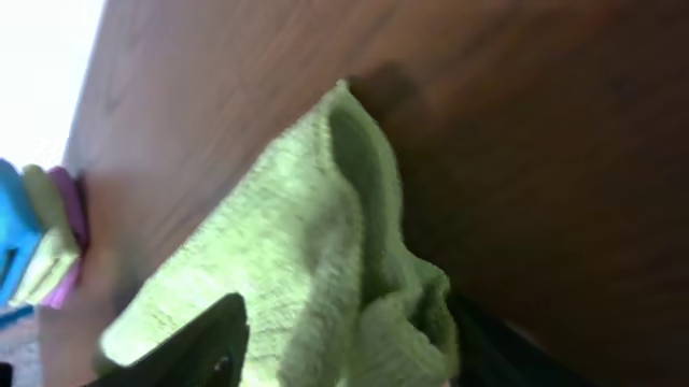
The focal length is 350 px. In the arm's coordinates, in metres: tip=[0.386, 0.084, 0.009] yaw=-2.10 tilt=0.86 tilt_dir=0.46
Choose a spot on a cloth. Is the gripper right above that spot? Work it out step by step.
Cloth: at (295, 246)
Going straight down, the gripper lands at: (340, 320)
Gap right in the picture ≈ -0.020 m
Gap up in the picture ≈ 0.018 m
Picture right, in the arm's axes = (cos(yaw), sin(yaw)) = (cos(-2.10), sin(-2.10)) = (-0.505, -0.863)
Picture up, in the arm's axes = (-sin(yaw), cos(yaw)) = (0.863, -0.505)
Move = gap right × picture right + gap up × picture up = -0.020 × (-0.505, -0.863) + 0.018 × (0.863, -0.505) = (0.026, 0.008) m
Goal = tip + move = (0.386, 0.084) + (0.026, 0.008) = (0.412, 0.092) m
Length of the move = √(0.026² + 0.008²) = 0.027 m
Lined up (within 0.02 m)? 0.027 ≥ 0.02, so no
